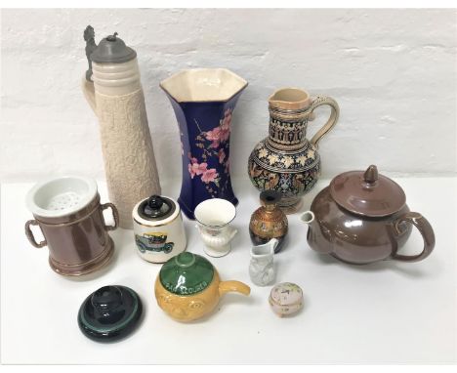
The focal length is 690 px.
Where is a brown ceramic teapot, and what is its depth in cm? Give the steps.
Location: (364, 220)
Edges: (305, 212), (434, 233)
Span in pixels = √((434 - 305)² + (233 - 212)²) = 131 px
Real span ≈ 19.0 cm
Distance from the camera = focal length · real span / span in pixels = 690 · 19.0 / 131 = 100.1 cm
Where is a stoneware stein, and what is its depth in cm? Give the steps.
Location: (121, 121)
Edges: (90, 27), (131, 227)
Span in pixels = √((131 - 90)² + (227 - 27)²) = 204 px
Real span ≈ 31.6 cm
Distance from the camera = focal length · real span / span in pixels = 690 · 31.6 / 204 = 106.9 cm
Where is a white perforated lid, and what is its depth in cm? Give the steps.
Location: (61, 195)
Edges: (26, 203), (96, 187)
Span in pixels = √((96 - 26)² + (203 - 187)²) = 72 px
Real span ≈ 10.9 cm
Distance from the camera = focal length · real span / span in pixels = 690 · 10.9 / 72 = 104.5 cm
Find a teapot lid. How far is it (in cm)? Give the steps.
Location: (367, 192)
Edges: (330, 185), (405, 200)
Span in pixels = √((405 - 330)² + (200 - 185)²) = 76 px
Real span ≈ 11.1 cm
Distance from the camera = focal length · real span / span in pixels = 690 · 11.1 / 76 = 100.8 cm
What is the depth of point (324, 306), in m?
1.013
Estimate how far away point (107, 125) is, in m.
1.063
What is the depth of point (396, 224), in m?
0.989
